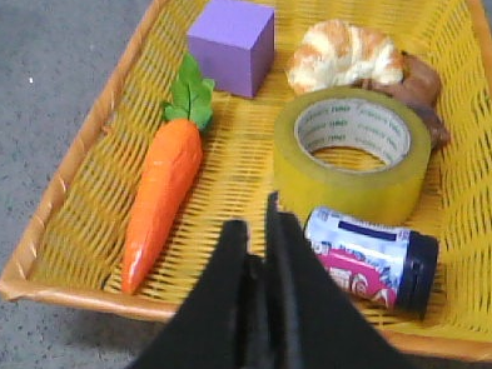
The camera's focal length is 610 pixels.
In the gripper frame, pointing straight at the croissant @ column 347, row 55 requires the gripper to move down.
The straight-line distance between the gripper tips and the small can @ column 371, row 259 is 26 centimetres.
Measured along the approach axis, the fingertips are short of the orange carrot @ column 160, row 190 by 27 centimetres.
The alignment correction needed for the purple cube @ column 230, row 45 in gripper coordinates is 2 centimetres left and 7 centimetres down.
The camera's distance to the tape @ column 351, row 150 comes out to 50 centimetres.
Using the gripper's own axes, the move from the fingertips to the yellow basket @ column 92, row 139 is 12 centimetres left, 11 centimetres down and 30 centimetres forward.
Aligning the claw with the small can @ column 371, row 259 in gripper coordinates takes 7 centimetres right and 14 centimetres down.
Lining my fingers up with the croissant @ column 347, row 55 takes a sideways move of 8 centimetres right.
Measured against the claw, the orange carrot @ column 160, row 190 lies left.
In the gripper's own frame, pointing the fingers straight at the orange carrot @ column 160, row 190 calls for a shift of 7 centimetres left and 14 centimetres down.
